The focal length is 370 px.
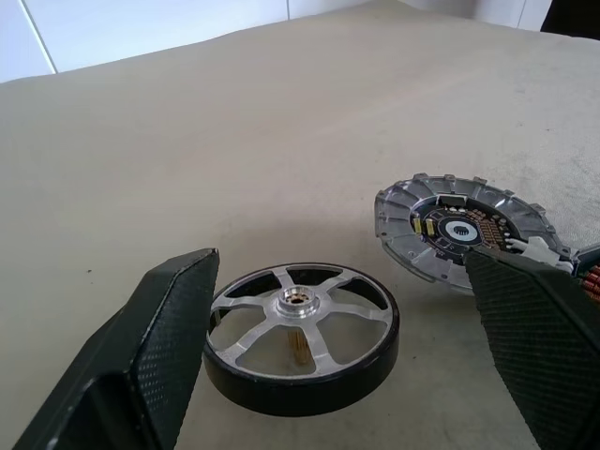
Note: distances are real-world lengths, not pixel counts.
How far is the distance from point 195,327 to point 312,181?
201 millimetres

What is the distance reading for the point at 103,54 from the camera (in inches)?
20.33

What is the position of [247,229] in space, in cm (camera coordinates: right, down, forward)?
(-3.3, 0.1, 23.3)

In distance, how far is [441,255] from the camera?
0.167 metres

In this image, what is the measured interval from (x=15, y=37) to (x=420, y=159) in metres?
0.512

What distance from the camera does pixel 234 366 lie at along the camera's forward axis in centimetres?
12.5

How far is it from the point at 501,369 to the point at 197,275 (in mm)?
74

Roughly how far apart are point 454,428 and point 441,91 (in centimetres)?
36.2

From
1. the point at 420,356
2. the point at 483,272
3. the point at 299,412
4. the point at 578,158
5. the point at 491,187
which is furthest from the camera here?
the point at 578,158

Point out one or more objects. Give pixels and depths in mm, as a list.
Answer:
- lid (458, 225): 186 mm
- rotor (300, 333): 144 mm

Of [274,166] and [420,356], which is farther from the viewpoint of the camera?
[274,166]

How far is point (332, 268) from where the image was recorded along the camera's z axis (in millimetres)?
176

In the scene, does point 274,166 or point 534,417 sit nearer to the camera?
point 534,417

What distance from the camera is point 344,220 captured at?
236 millimetres

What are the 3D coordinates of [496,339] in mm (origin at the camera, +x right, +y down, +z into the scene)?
(46, 27, 86)

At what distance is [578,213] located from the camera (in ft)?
0.776

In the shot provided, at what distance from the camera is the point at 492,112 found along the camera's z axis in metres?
0.361

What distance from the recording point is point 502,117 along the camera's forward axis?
1.151ft
